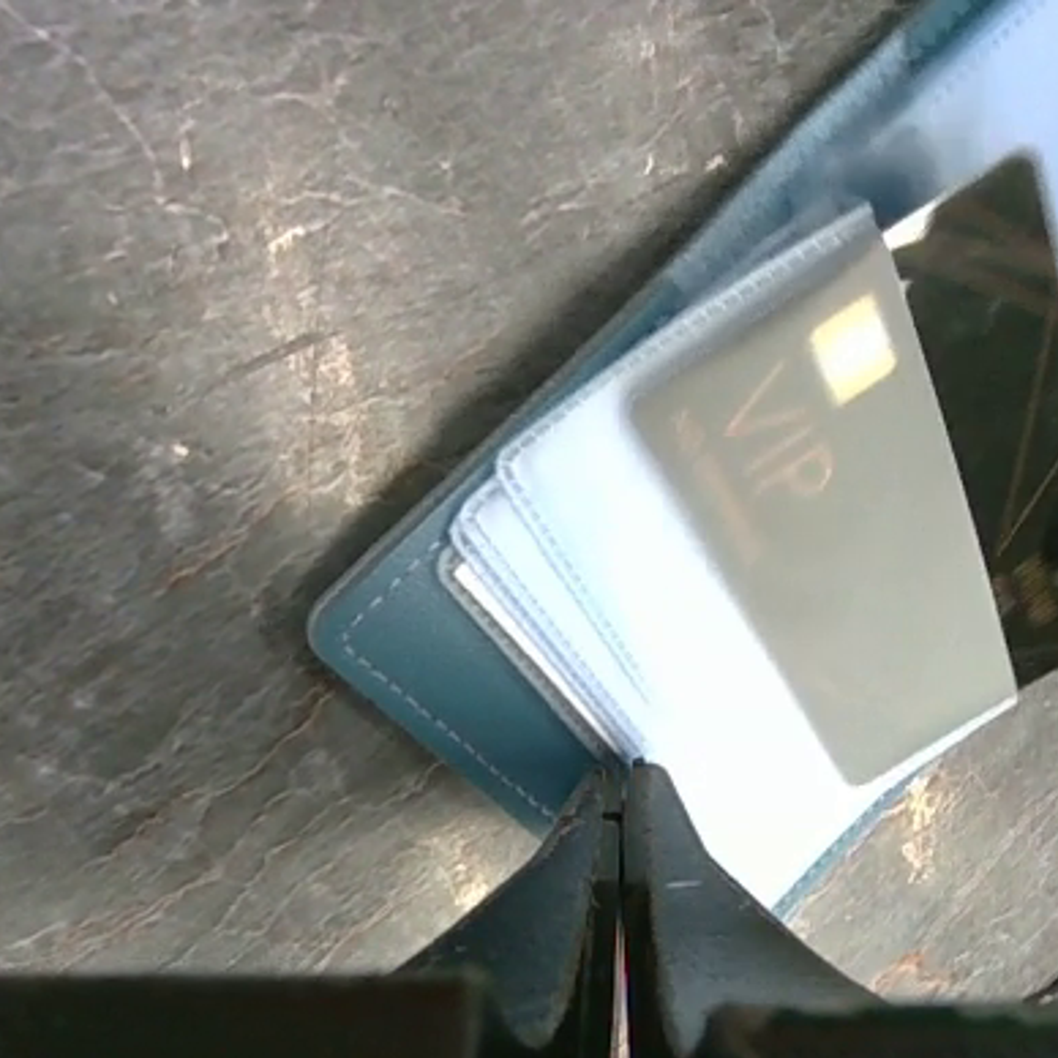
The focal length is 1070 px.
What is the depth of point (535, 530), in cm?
12.3
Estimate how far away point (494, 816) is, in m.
0.15
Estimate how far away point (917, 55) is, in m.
0.13
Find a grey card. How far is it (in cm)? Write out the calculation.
Pixel: (797, 443)
Opposite edges: (732, 590), (954, 461)
Size in pixels = √((954 − 732)² + (590 − 461)²) = 257 px
Real size ≈ 3.4 cm
Distance from the camera = focal length × real size / size in pixels = 1070 × 3.4 / 257 = 14.2 cm
